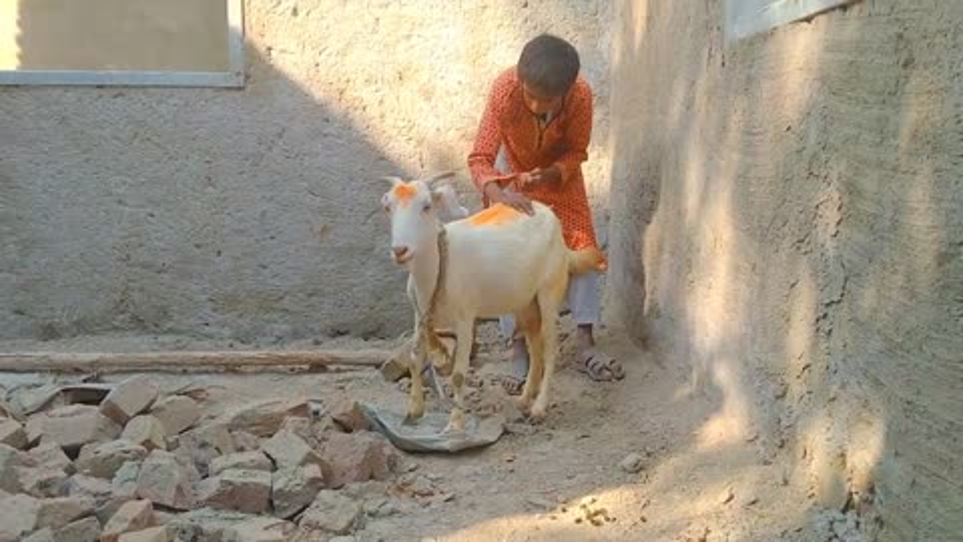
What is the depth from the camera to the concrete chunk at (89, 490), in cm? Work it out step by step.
Opposite edges: (67, 482), (112, 492)
Real size across the line of sight ≈ 14.2 cm
Size in pixels = √((112 - 67)² + (492 - 482)²) = 46 px
Focal length ≈ 1130 px
Depth = focal length × real size / size in pixels = 1130 × 14.2 / 46 = 348.8 cm
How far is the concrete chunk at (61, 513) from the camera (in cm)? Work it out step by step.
Opposite edges: (37, 512), (93, 511)
Real size across the line of sight ≈ 16.0 cm
Size in pixels = √((93 - 37)² + (512 - 511)²) = 56 px
Depth = focal length × real size / size in pixels = 1130 × 16.0 / 56 = 322.9 cm
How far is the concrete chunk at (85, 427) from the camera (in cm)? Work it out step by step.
Opposite edges: (40, 440), (119, 425)
Real size across the line of sight ≈ 27.9 cm
Size in pixels = √((119 - 40)² + (440 - 425)²) = 80 px
Depth = focal length × real size / size in pixels = 1130 × 27.9 / 80 = 394.1 cm
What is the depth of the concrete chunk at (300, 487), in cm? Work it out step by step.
Opposite edges: (295, 466), (295, 515)
Real size across the line of sight ≈ 15.3 cm
Size in pixels = 515 - 466 = 49 px
Depth = focal length × real size / size in pixels = 1130 × 15.3 / 49 = 352.8 cm
